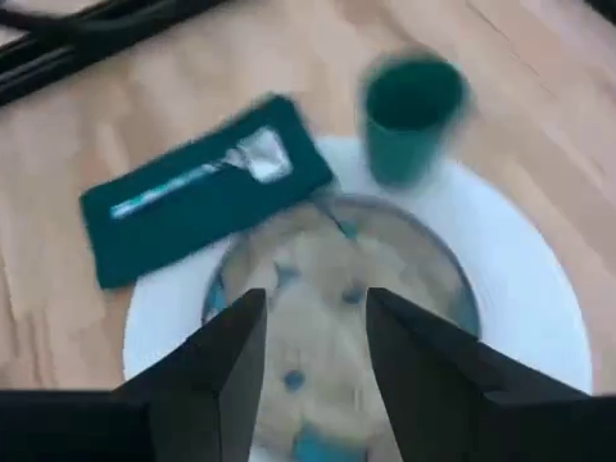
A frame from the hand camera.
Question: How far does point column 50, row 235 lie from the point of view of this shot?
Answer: 40.0 cm

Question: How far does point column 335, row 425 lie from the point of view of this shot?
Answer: 30.5 cm

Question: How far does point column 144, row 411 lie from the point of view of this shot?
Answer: 3.3 cm

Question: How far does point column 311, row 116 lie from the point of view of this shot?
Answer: 43.3 cm

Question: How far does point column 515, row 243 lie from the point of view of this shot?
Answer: 36.2 cm

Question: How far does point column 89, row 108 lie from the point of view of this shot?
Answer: 46.0 cm

